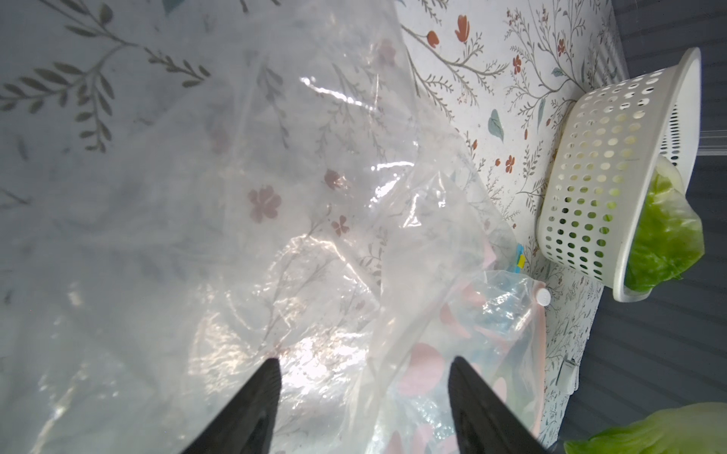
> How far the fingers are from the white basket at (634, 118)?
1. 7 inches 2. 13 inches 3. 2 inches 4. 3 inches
2.
